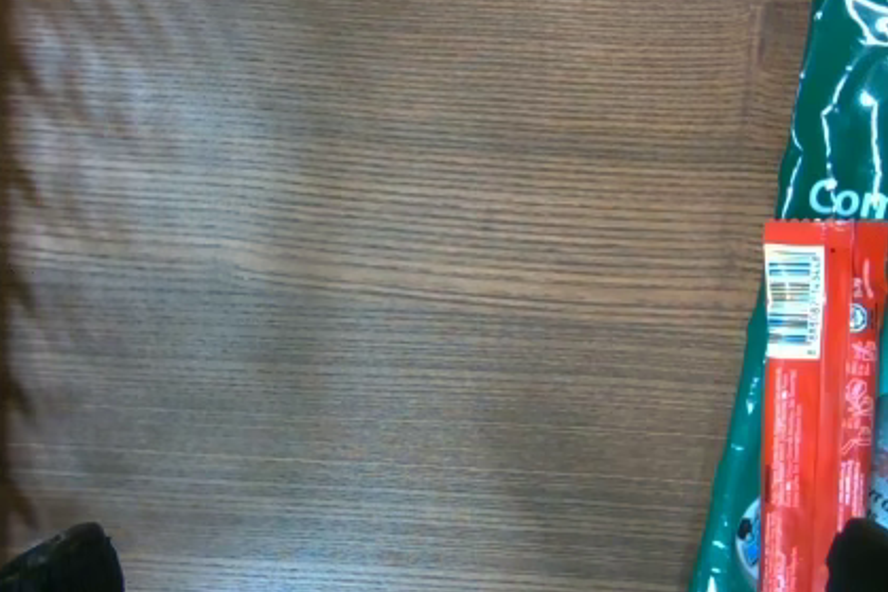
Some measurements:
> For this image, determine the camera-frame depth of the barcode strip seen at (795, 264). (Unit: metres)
0.193 metres.
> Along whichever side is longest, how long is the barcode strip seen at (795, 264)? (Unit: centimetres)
3.1 centimetres.
